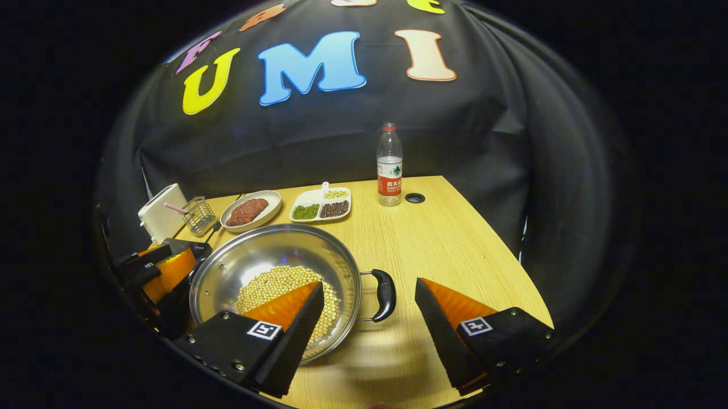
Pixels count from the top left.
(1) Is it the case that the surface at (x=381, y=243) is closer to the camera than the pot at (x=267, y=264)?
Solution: No
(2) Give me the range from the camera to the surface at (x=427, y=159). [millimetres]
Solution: 554mm
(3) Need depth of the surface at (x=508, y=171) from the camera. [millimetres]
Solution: 501mm
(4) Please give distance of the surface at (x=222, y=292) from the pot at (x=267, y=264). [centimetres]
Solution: 10.9cm
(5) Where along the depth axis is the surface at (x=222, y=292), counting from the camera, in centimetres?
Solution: 20.0cm
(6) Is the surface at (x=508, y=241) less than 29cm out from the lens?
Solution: No
